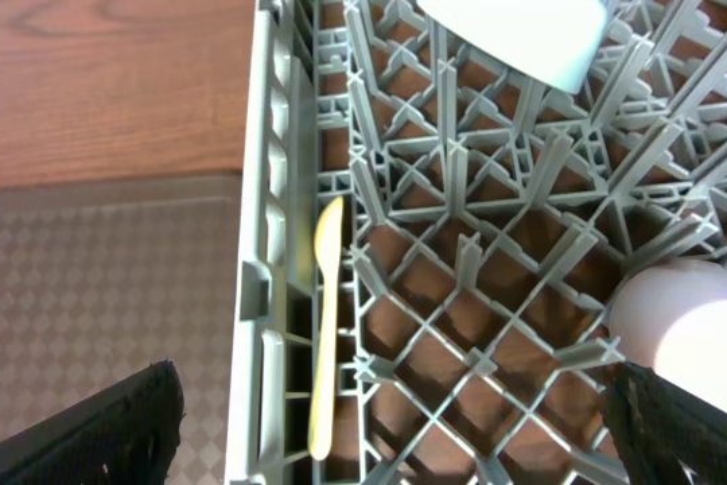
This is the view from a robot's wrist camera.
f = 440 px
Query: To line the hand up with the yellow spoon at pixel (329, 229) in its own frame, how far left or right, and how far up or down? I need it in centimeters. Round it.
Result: left: 4 cm; down: 4 cm
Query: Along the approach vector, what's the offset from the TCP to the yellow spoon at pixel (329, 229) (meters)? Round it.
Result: 0.18 m
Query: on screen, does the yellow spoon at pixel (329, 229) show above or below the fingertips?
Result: above
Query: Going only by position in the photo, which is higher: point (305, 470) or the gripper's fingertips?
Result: the gripper's fingertips
